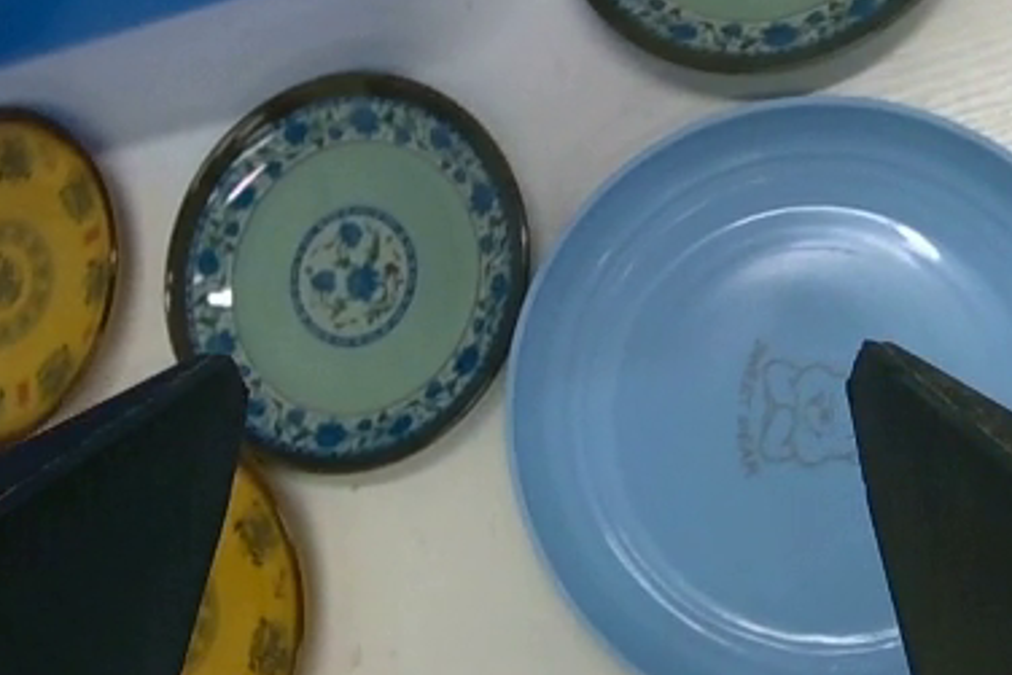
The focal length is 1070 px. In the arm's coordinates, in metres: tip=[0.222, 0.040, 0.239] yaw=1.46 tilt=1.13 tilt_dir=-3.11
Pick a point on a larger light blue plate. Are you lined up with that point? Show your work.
Larger light blue plate: pixel (698, 318)
Spot straight below the gripper: (768, 438)
Error right in the picture ≈ -0.023 m
Error up in the picture ≈ 0.043 m
Picture right, in the arm's axes = (cos(yaw), sin(yaw)) = (cos(1.46), sin(1.46)) = (0.111, 0.994)
Picture up, in the arm's axes = (-sin(yaw), cos(yaw)) = (-0.994, 0.111)
Move = error right · picture right + error up · picture up = -0.023 · (0.111, 0.994) + 0.043 · (-0.994, 0.111) = (-0.045, -0.018) m
New position = tip + move = (0.222, 0.040) + (-0.045, -0.018) = (0.177, 0.022) m
Distance to move = √((-0.045)² + (-0.018)²) = 0.048 m
Lined up (within 0.02 m)? 0.048 ≥ 0.02, so no
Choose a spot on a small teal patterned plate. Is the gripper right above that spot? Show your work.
Small teal patterned plate: pixel (351, 227)
Spot straight below the gripper: (768, 438)
Error right in the picture ≈ -0.160 m
Error up in the picture ≈ 0.086 m
Picture right, in the arm's axes = (cos(yaw), sin(yaw)) = (cos(1.46), sin(1.46)) = (0.111, 0.994)
Picture up, in the arm's axes = (-sin(yaw), cos(yaw)) = (-0.994, 0.111)
Move = error right · picture right + error up · picture up = -0.160 · (0.111, 0.994) + 0.086 · (-0.994, 0.111) = (-0.103, -0.149) m
New position = tip + move = (0.222, 0.040) + (-0.103, -0.149) = (0.119, -0.109) m
Distance to move = √((-0.103)² + (-0.149)²) = 0.181 m
Lined up (within 0.02 m)? 0.181 ≥ 0.02, so no
